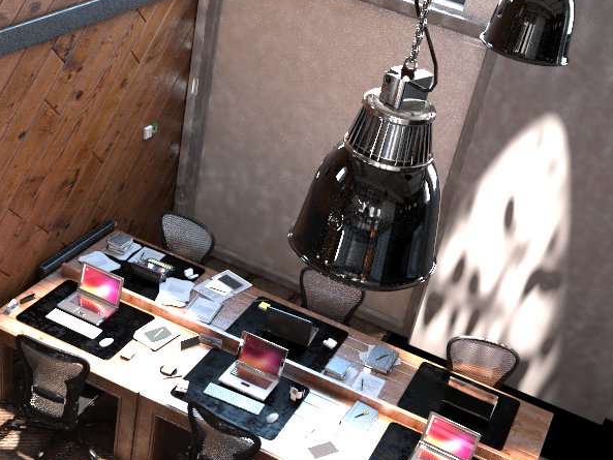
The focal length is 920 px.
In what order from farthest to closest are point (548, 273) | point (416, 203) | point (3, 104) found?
1. point (548, 273)
2. point (3, 104)
3. point (416, 203)

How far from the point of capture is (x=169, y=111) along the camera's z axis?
8672mm

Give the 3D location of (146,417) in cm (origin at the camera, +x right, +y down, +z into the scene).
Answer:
(-116, 136, 658)

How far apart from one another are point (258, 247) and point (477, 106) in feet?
9.10

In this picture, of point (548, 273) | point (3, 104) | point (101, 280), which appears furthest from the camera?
point (548, 273)

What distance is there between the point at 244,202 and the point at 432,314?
222 centimetres

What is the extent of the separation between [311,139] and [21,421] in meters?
3.62

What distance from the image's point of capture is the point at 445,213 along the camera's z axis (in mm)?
8272

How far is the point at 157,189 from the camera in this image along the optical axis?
9.04 m

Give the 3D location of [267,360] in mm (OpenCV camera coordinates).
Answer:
(-294, 974, 6811)

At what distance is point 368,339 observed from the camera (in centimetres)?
757

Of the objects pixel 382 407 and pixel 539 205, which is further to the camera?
pixel 539 205

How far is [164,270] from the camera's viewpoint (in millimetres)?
7694

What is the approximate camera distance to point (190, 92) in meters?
8.84

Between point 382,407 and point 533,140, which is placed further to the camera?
point 533,140

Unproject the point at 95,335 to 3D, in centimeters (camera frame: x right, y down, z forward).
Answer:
(-160, 80, 692)

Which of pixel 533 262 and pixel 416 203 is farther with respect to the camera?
pixel 533 262

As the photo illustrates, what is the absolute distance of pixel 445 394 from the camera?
6933mm

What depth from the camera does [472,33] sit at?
7542mm

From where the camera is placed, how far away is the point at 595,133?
23.5ft

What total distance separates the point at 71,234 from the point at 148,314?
112 centimetres

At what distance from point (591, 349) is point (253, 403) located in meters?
3.16

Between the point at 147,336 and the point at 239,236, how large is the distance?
2.56m
